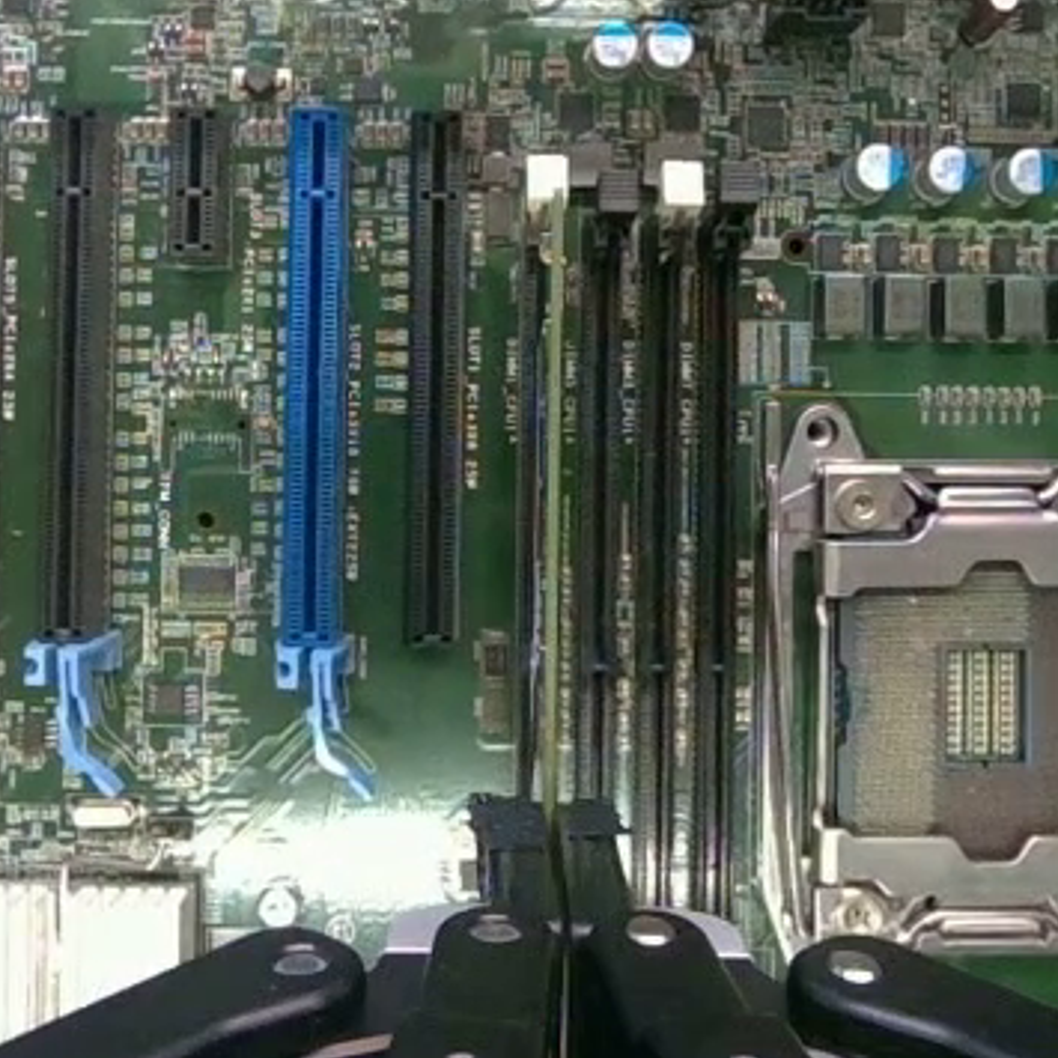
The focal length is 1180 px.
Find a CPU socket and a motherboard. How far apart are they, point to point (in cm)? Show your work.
CPU socket: pixel (999, 776), depth ≈ 20.1 cm
Motherboard: pixel (388, 359), depth ≈ 20.5 cm
Difference across the image ≈ 12.8 cm
Depth difference = 20.5 - 20.1 = 0.4 cm
Straight-line distance = √(difference across the image² + depth difference²) = √(12.8² + 0.4²) = 12.8 cm
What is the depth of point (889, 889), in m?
0.198
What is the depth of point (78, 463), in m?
0.203
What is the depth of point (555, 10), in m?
0.207
